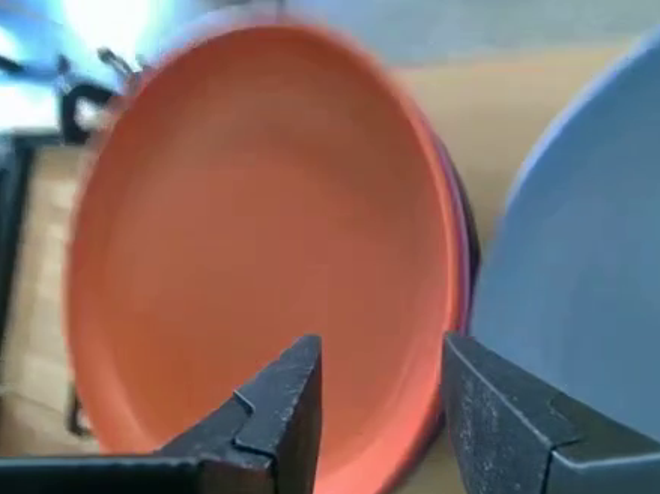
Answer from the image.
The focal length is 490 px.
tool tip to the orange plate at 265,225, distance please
0.117m
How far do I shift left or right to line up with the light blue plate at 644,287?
right: 0.080m
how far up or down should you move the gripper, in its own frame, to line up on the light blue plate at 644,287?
up: 0.001m
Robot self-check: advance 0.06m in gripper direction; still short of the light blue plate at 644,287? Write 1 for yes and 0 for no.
0
